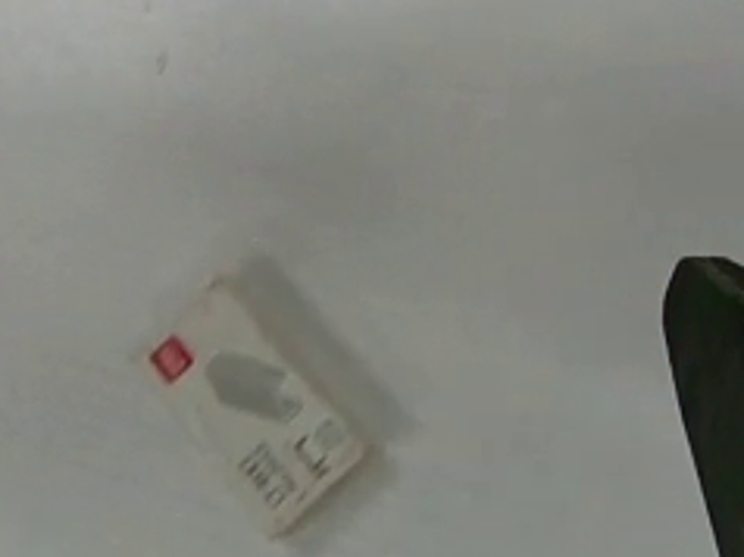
Question: What is the depth value of the eraser, in centimeters? A rough figure will do.
Answer: 27 cm

Question: Not the length, the width: how wide is the eraser, in centimeters? A rough figure will do.
Answer: 3 cm

Question: I'd like the real length of the eraser, please. Give it in centimeters. A rough figure will do.
Answer: 5 cm

